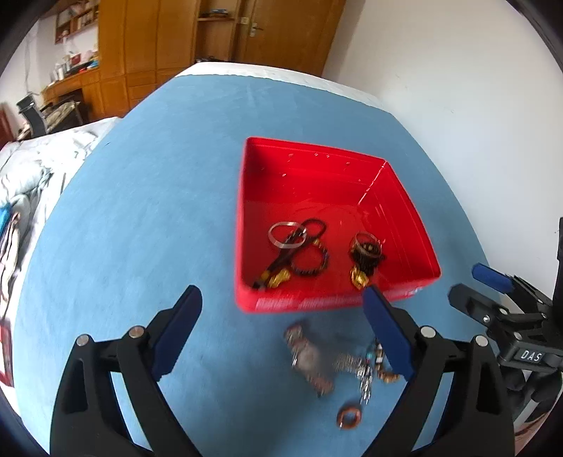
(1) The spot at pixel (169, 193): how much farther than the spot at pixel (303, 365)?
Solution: From the viewpoint, the spot at pixel (169, 193) is farther than the spot at pixel (303, 365) by approximately 4.0 inches.
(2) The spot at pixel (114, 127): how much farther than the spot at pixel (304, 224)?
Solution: From the viewpoint, the spot at pixel (114, 127) is farther than the spot at pixel (304, 224) by approximately 2.9 inches.
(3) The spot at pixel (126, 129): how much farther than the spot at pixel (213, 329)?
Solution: From the viewpoint, the spot at pixel (126, 129) is farther than the spot at pixel (213, 329) by approximately 6.9 inches.
